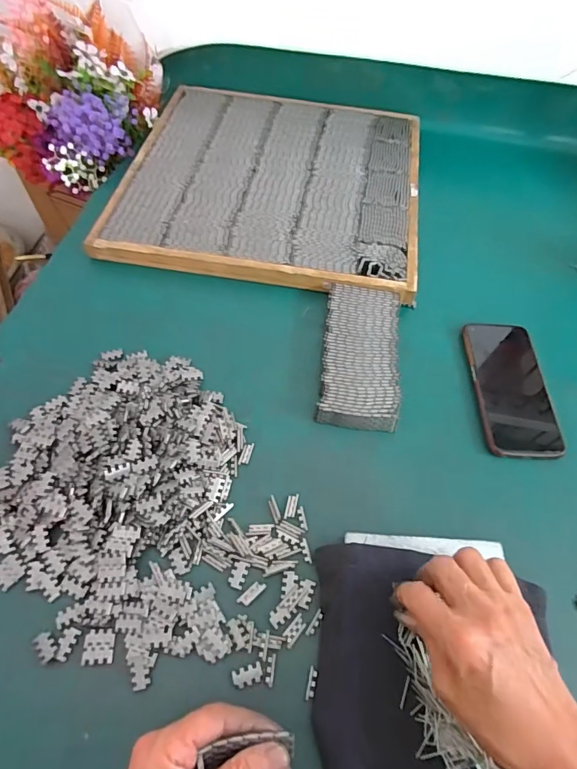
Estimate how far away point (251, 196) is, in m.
0.639
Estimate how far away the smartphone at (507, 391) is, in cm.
49.4
